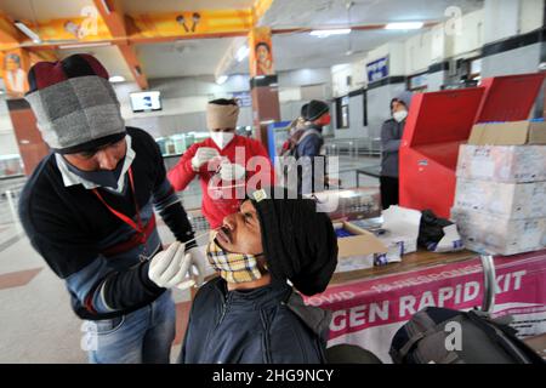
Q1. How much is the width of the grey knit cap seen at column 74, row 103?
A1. 22.0 centimetres

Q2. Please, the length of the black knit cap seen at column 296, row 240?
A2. 28.6 centimetres

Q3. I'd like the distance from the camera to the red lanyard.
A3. 97.8 centimetres

